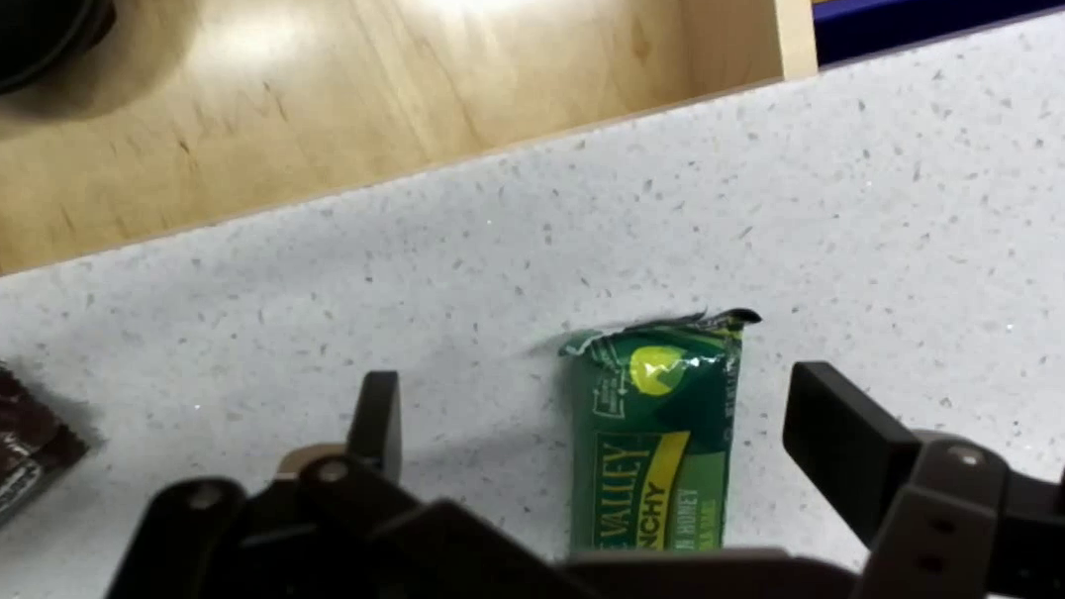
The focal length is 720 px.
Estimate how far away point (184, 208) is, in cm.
34.5
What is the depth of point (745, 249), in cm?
20.3
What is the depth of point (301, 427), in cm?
21.1
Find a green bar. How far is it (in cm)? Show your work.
Position in the image: (654, 440)
Endpoints: (570, 437), (734, 428)
Size in pixels = √((734 − 570)² + (437 − 428)²) = 164 px
Real size ≈ 4.3 cm
Distance from the camera = focal length × real size ÷ size in pixels = 720 × 4.3 ÷ 164 = 18.9 cm
